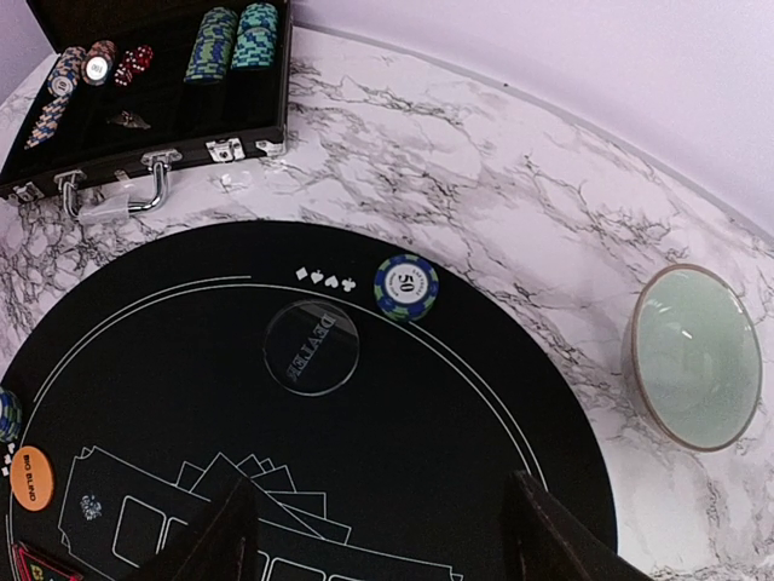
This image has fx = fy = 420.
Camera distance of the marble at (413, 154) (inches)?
12.8 inches.
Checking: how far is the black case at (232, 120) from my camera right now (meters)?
0.305 meters.
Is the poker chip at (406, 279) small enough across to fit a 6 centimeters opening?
Yep.
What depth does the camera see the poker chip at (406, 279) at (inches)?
10.3 inches.
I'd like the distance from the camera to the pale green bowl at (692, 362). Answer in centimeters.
23.5 centimeters.
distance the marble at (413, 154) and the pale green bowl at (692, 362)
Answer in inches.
10.5 inches.
